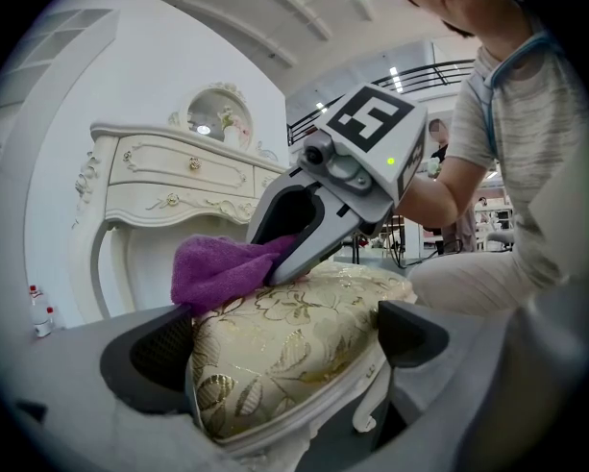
Which one is closer up, point (228, 345) or point (243, 106)?
point (228, 345)
Which one is closer up, point (361, 307) or point (303, 267)?
point (361, 307)
Which one is closer up, point (197, 207) or point (214, 261)?
point (214, 261)
What's the spatial distance between point (243, 106) and point (228, 345) in cm? Just the number.
131.4
What's the camera's distance to point (380, 121) in cm? Just the number.
9.7
